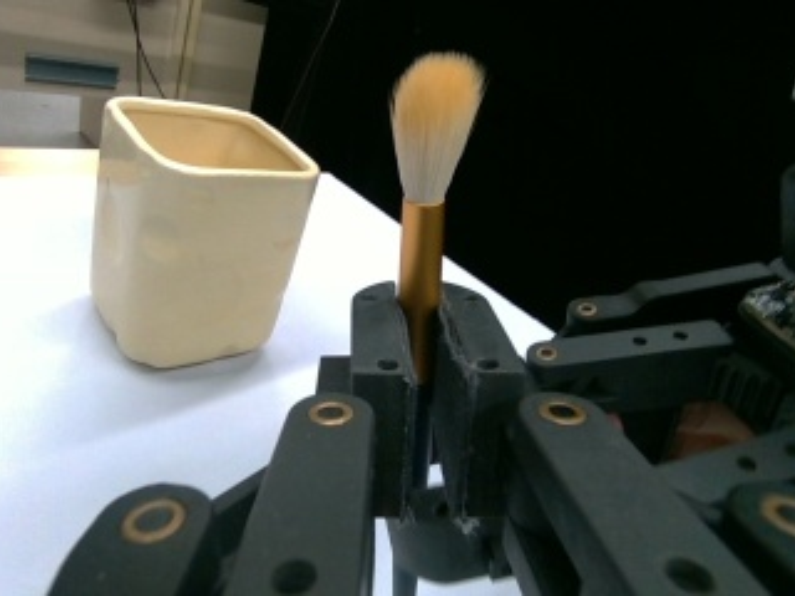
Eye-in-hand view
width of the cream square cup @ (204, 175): 0.09 m
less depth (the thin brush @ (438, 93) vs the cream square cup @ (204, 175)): the thin brush
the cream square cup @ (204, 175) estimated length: 0.13 m
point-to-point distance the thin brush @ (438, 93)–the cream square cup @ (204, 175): 0.14 m
